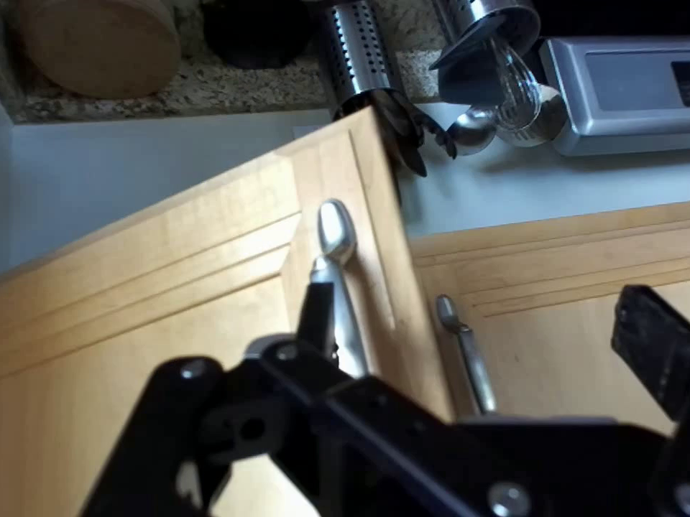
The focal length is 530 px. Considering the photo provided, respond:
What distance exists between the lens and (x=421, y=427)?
8.6 cm

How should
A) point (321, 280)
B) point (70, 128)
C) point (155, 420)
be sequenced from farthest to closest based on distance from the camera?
1. point (70, 128)
2. point (321, 280)
3. point (155, 420)

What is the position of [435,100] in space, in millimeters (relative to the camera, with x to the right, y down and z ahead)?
(160, -278, 921)

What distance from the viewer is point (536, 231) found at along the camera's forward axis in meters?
0.460

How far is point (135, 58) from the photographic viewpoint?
28.69 inches

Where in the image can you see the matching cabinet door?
(606, 352)

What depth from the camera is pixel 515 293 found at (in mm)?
422

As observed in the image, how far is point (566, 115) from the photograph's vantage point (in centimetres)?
77.7

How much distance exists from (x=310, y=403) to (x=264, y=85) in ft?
2.696

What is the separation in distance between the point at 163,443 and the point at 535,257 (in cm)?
40.2

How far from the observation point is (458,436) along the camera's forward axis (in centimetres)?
8.1

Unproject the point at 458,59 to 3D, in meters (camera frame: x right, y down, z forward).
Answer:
(0.142, -0.248, 0.649)

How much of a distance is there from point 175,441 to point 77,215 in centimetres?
72.9

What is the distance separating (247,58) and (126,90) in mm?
183

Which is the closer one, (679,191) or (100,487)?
(100,487)

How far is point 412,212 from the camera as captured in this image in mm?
817

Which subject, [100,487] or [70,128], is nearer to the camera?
[100,487]

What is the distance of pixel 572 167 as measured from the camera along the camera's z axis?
35.92 inches
